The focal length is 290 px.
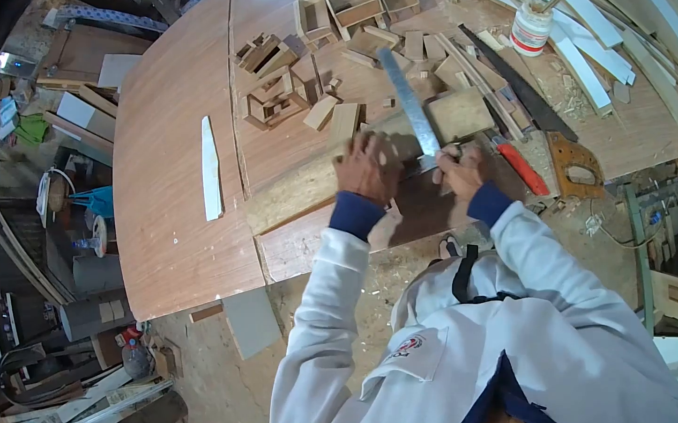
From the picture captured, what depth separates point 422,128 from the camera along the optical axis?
0.449 meters

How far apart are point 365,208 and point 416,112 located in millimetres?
191

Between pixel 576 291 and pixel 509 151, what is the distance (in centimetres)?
30.1

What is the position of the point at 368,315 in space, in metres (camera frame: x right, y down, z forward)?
(0.132, 0.500, 1.328)

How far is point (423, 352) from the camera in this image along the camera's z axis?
27.0 centimetres

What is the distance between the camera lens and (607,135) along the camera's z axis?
1.291 feet

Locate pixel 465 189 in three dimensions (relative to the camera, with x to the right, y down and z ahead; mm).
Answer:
(176, -34, 377)

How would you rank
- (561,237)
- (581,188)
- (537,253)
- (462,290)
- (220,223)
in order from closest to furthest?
(537,253) < (462,290) < (581,188) < (220,223) < (561,237)

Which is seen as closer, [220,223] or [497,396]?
[497,396]

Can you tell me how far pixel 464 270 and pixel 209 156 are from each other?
2.295 ft

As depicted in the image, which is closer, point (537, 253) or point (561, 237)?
point (537, 253)

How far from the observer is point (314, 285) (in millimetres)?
387

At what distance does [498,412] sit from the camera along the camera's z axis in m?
0.148

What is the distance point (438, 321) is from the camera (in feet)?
1.090

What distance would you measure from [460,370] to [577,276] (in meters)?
0.205

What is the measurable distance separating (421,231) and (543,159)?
29.0 cm

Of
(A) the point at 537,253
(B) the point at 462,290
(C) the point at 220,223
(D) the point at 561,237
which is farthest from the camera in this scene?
(D) the point at 561,237

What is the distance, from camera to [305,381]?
0.296 meters

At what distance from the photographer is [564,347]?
17.8cm

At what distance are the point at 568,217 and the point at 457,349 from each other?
3.964 ft

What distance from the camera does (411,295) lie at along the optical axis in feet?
1.528

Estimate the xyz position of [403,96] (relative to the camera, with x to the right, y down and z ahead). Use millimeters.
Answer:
(105, -204, 468)
